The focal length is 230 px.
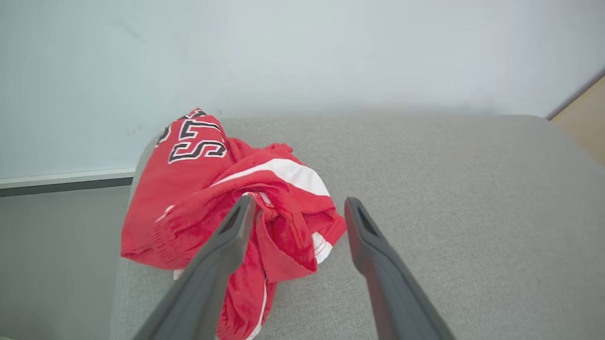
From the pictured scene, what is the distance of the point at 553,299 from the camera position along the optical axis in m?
0.267

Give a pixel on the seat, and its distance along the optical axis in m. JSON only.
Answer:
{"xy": [449, 189], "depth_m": 0.351}

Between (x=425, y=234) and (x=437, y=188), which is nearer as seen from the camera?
(x=425, y=234)

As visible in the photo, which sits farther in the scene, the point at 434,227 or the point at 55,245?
the point at 55,245

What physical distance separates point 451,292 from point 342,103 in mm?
431

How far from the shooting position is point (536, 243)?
0.311 metres

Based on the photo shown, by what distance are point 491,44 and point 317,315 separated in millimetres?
615

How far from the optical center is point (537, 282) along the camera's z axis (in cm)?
27.7

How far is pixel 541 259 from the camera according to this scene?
0.975 ft

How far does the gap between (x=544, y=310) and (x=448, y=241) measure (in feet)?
0.447

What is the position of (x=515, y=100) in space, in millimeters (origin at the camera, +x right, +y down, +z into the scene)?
(590, -240, 606)

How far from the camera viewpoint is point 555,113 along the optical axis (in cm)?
67.0

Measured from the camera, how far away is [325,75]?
0.475m

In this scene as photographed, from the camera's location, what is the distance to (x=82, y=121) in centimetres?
46.7

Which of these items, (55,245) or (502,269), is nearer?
(502,269)

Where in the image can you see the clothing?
(198, 189)

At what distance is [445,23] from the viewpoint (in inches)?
16.34

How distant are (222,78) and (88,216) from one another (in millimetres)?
534

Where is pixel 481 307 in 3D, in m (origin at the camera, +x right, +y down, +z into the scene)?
(0.206, 0.137, 0.252)
